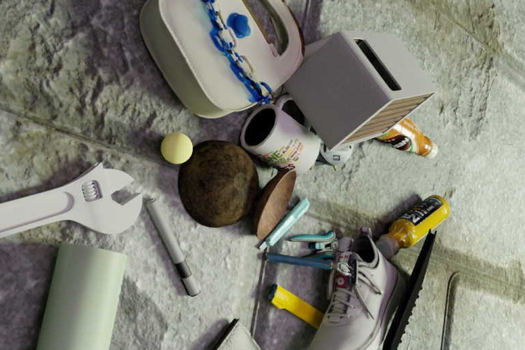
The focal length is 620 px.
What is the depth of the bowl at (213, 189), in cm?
83.8
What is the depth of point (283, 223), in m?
0.93
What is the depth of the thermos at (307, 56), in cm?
94.1
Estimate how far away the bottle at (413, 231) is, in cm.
112.4
